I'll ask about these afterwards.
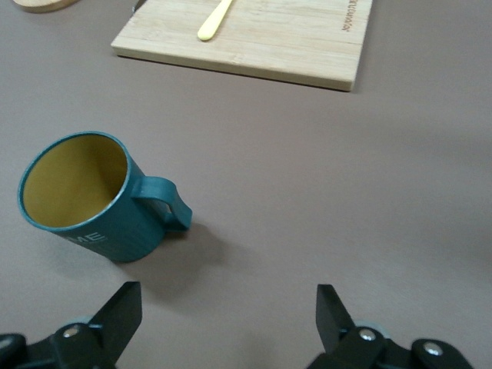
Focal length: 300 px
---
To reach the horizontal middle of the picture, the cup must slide right.
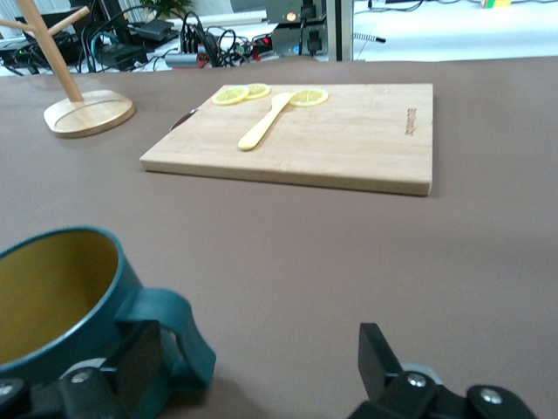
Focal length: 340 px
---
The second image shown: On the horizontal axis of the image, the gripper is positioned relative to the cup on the right.
